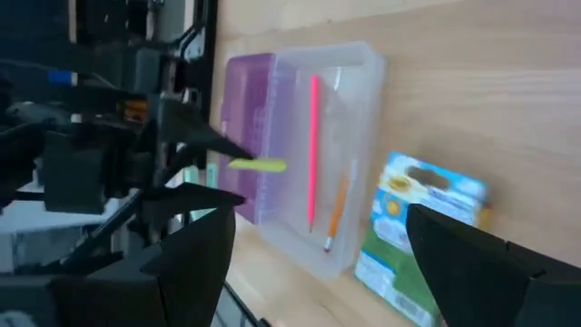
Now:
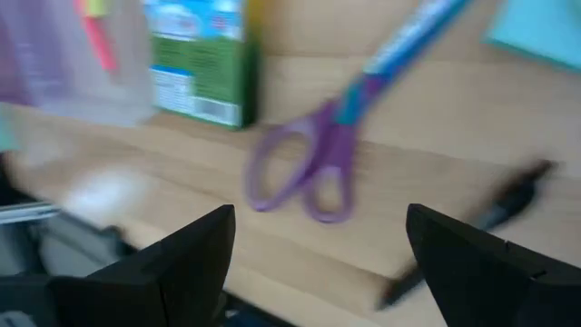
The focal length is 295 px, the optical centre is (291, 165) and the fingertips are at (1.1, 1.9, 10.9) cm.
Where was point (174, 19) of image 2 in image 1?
[395, 231]
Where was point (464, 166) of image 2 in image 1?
out of view
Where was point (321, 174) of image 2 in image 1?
out of view
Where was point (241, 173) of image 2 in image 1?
out of view
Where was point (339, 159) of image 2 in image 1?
out of view
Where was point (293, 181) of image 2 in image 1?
out of view
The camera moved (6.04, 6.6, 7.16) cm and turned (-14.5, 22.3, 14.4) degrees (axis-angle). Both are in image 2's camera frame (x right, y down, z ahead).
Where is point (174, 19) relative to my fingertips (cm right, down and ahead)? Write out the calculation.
In image 1: (395, 231)
Lens distortion: small
Without the rotation = (395, 231) rotated by (14.5, -22.3, -14.4) degrees = (279, 142)
Shift in y = 142 - 19 = 123 px
Pixels from centre = 142 - 165 = -23 px
Depth = (focal length × move down - pixels from centre × move ahead) / shift = (295 × 6.6 - (-23) × 7.16) / 123 = (1947 - (-164.68)) / 123 = 2111.68 / 123 = 17.2 cm
Right of the camera = (x - centre x) × depth / focal length = (174 - 291) × 17.2 / 295 = -6.8 cm
Down from the camera = (y - centre y) × depth / focal length = (19 - 165) × 17.2 / 295 = -8.5 cm
From the fingertips = (right, down, depth) - fingertips = (-6.8, -8.5, 17.2) - (1.1, 1.9, 10.9) = (-7.9, -10.4, 6.3) cm
Between the fingers? no
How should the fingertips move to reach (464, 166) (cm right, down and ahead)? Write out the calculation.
In image 1: out of view, so can't triangulate
Depth by eye ≈ 15.2 cm
Right of the camera = (x - centre x) × depth / focal length = (464 - 291) × 15.2 / 295 = 8.9 cm
Down from the camera = (y - centre y) × depth / focal length = (166 - 165) × 15.2 / 295 = 0.1 cm
From the fingertips = (right, down, depth) - fingertips = (8.9, 0.1, 15.2) - (1.1, 1.9, 10.9) = (7.8, -1.8, 4.3) cm
Between the fingers? no
